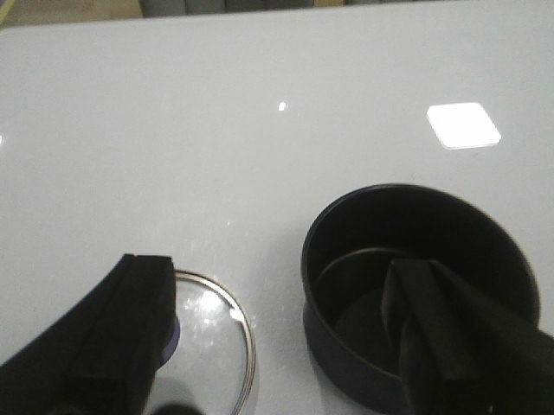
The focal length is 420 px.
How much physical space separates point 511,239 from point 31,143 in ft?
1.775

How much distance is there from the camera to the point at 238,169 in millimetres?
509

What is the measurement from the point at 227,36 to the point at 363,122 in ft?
0.992

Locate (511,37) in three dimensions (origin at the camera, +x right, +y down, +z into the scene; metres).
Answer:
(0.390, -0.252, 0.715)

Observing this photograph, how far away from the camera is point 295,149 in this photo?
20.98 inches

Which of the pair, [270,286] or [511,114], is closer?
[270,286]

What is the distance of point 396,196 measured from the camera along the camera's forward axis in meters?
0.374

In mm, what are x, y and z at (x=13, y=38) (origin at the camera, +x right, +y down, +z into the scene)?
(-442, -251, 716)

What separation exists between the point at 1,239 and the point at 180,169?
196mm

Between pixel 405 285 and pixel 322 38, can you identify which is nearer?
pixel 405 285

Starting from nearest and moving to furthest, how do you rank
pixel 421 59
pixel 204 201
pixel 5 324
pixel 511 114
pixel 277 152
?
1. pixel 5 324
2. pixel 204 201
3. pixel 277 152
4. pixel 511 114
5. pixel 421 59

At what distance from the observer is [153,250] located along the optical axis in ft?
1.411

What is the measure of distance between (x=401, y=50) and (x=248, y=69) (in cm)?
25.1

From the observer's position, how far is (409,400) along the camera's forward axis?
90mm

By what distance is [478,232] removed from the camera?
35.0 cm

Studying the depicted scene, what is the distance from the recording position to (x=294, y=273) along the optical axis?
16.18 inches

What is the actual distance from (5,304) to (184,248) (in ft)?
0.543

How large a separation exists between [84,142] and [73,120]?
0.171ft

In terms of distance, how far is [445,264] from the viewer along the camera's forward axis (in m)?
0.399

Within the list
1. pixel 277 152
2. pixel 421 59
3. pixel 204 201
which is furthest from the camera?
pixel 421 59

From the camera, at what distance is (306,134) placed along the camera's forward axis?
55.2cm

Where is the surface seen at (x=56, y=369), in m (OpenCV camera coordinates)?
(-0.036, 0.030, 0.070)

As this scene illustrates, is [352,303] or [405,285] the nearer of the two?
[405,285]
